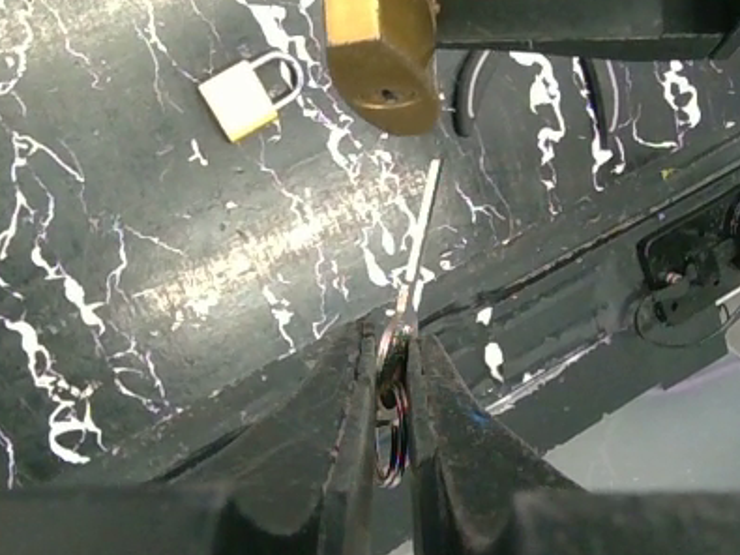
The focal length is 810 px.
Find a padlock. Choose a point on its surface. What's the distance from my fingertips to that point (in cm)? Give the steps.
Where the fingertips would meet: at (390, 346), depth ≈ 14.9 cm
Padlock: at (244, 105), depth ≈ 45.3 cm
Forward = object depth − fingertip depth = 45.3 − 14.9 = 30.4 cm
Right of the fingertips ≈ -8.6 cm
Down from the fingertips ≈ -9.8 cm
Distance = √(forward² + right² + down²) = √(30.4² + (-8.6)² + (-9.8)²) = 33.1 cm
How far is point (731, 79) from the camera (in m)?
0.59
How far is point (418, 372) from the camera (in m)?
0.12
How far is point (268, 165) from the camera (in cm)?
47.2
